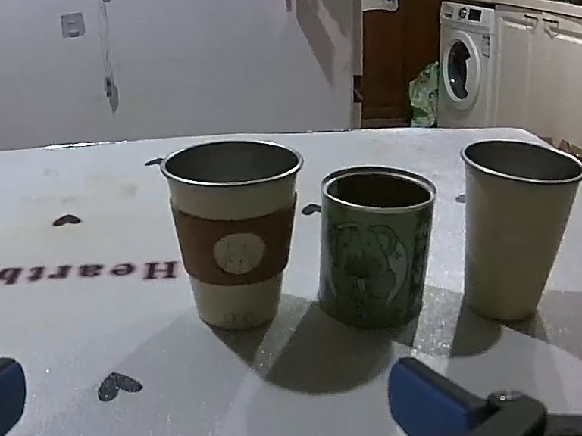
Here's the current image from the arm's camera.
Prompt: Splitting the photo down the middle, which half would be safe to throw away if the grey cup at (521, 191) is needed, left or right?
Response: Left.

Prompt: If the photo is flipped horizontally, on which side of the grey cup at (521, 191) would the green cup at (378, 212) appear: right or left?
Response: Right.

